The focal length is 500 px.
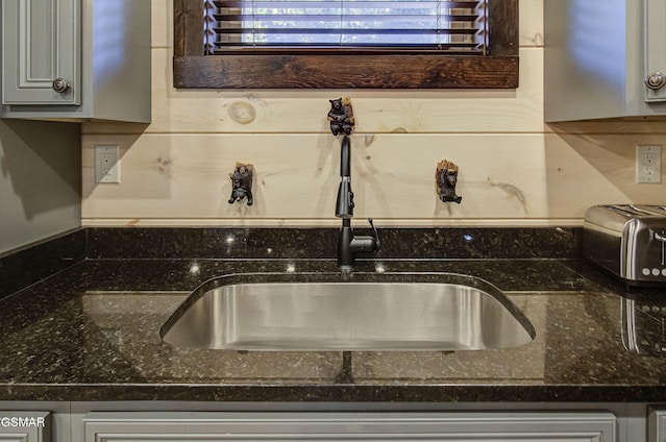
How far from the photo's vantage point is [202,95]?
1.43 m

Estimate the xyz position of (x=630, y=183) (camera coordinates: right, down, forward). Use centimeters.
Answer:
(86, -11, 145)

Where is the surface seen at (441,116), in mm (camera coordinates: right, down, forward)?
(311, -301, 1437)

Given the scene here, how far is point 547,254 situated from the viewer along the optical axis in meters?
1.44

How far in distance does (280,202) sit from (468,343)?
2.10 ft

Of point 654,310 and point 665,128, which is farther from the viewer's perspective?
point 665,128

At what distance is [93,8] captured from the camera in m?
1.04

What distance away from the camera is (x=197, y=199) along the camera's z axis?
1.45 metres

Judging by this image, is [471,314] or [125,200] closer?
[471,314]

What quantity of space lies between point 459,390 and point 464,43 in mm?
1130

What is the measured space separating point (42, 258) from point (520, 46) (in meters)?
1.40

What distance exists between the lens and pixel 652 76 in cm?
101

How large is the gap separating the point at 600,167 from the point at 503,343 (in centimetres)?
69

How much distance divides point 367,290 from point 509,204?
0.51 metres

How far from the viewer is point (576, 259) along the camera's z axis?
1.44 m

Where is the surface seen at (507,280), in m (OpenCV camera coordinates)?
(0.43, 0.15, 1.23)

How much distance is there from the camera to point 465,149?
144 cm

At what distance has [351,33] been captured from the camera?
1.48 m

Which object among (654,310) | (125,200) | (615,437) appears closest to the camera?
(615,437)

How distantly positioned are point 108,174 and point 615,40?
133 cm

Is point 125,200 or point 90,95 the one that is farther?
point 125,200

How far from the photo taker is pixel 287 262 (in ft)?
4.63

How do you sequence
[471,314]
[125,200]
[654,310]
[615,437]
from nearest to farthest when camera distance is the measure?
1. [615,437]
2. [654,310]
3. [471,314]
4. [125,200]
